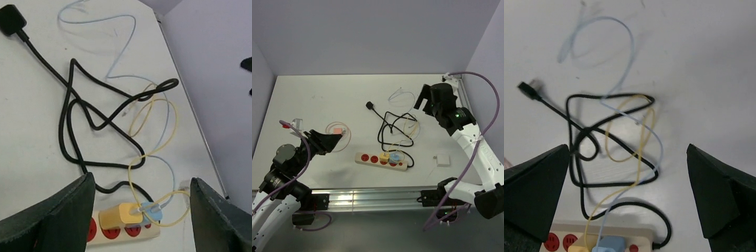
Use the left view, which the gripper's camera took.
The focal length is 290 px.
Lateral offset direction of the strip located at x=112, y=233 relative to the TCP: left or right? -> The strip located at x=112, y=233? left.
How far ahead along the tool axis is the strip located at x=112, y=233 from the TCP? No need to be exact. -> The strip located at x=112, y=233: 3 in.
